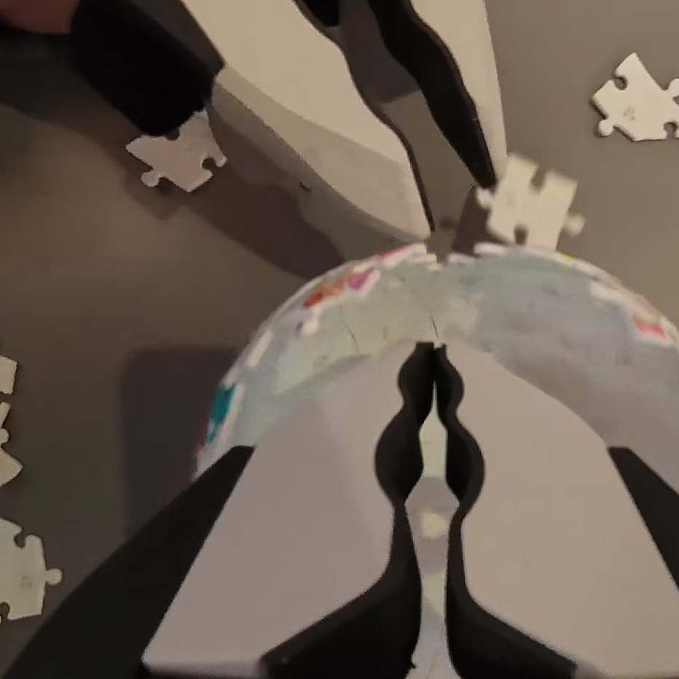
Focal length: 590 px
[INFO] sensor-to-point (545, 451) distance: 0.088 m
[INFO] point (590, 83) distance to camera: 0.222 m
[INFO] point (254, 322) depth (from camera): 0.231 m
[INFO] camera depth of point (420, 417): 0.115 m
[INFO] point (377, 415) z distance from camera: 0.100 m
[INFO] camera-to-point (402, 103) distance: 0.233 m
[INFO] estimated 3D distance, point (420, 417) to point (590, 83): 0.175 m
